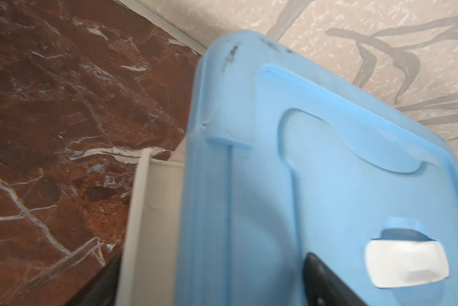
fingertip offset to the blue plastic lid	Right 5.8 centimeters, up 2.2 centimeters, forward 3.9 centimeters.
